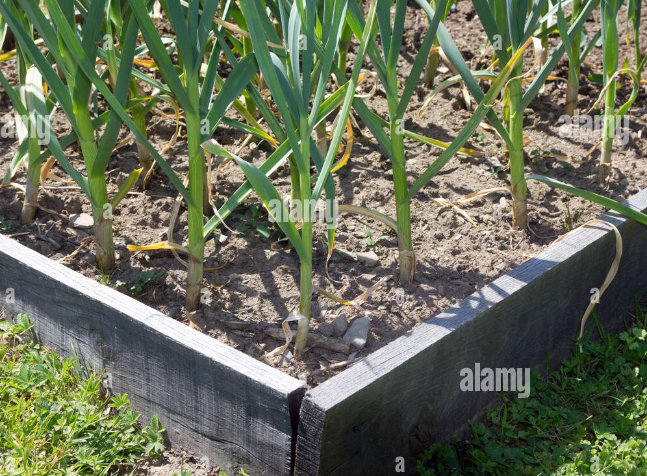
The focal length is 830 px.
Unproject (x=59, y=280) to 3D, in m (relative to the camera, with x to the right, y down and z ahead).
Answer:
(-0.65, 0.10, 2.04)

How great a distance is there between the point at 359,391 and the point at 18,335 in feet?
3.45

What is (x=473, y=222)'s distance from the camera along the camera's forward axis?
244 centimetres

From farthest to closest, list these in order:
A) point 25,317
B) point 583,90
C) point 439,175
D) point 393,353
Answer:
point 583,90 → point 439,175 → point 25,317 → point 393,353

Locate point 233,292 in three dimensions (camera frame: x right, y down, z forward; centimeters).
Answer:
(-24, 14, 219)

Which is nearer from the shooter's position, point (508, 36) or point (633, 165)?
point (508, 36)

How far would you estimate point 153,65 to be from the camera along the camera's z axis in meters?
2.44

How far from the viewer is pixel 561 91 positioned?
3.26 m

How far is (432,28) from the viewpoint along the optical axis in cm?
192

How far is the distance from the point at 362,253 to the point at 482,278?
34 cm

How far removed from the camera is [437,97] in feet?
10.5

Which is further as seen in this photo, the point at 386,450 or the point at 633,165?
the point at 633,165

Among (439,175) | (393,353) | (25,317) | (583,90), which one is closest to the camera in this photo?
(393,353)

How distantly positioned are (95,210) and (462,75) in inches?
39.6

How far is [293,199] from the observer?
2150mm

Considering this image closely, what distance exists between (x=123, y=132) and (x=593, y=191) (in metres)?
1.61

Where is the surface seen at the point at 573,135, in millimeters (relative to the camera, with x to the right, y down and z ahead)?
(884, -363, 2960)

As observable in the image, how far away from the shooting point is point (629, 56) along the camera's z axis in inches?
137

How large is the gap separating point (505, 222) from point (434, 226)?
218 mm

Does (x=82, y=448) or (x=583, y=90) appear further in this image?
(x=583, y=90)

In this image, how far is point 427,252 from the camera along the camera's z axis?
2344 mm

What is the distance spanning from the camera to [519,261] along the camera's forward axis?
7.59ft

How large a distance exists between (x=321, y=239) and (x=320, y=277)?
0.17 meters
